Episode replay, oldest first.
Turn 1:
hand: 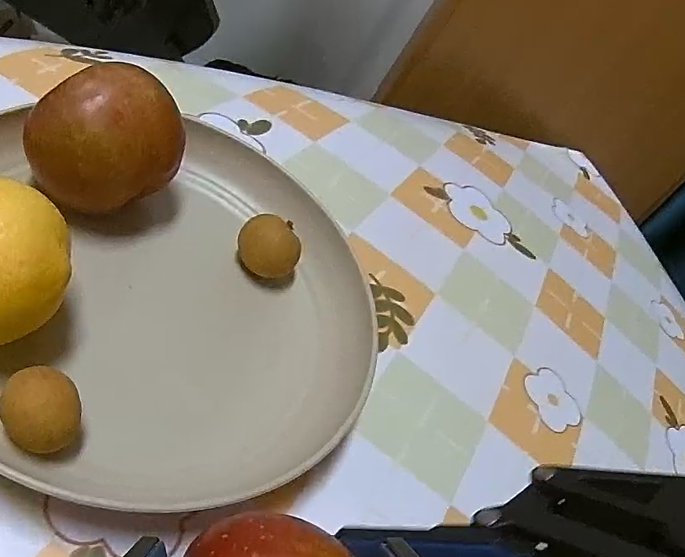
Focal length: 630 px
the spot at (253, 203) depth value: 29.0 cm
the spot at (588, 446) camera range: 31.5 cm
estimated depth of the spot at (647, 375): 39.7 cm
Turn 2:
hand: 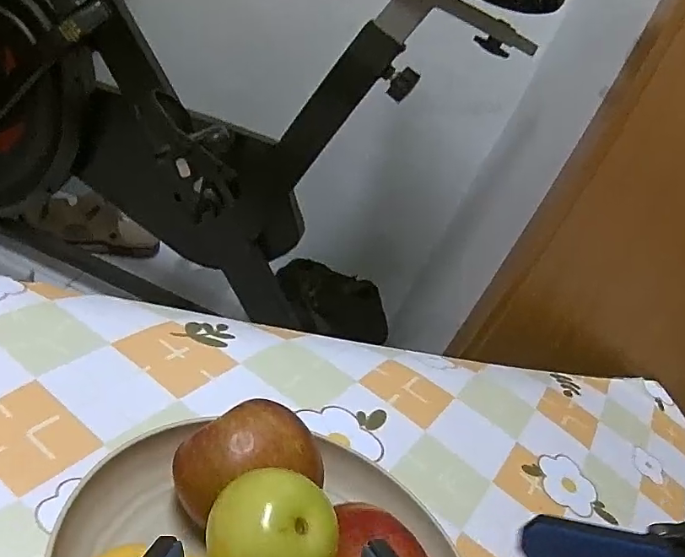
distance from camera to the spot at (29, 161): 97.4 cm
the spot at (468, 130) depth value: 113.5 cm
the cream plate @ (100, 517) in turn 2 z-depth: 23.0 cm
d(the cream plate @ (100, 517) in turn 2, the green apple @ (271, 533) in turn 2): 8.6 cm
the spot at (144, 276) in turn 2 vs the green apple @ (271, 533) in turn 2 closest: the green apple @ (271, 533) in turn 2
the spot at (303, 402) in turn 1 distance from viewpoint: 23.2 cm
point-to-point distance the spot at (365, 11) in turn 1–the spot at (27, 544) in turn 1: 114.7 cm
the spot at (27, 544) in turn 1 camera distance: 15.8 cm
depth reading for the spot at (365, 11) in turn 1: 113.1 cm
